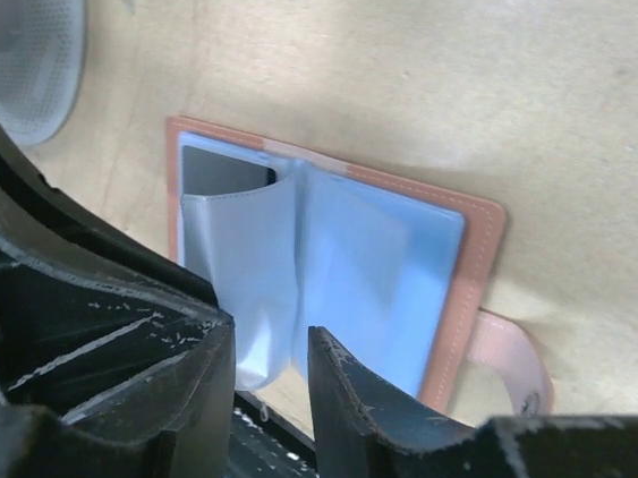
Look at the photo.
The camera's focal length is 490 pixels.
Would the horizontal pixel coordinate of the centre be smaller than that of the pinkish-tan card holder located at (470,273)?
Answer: yes
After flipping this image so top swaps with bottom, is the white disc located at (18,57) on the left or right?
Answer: left
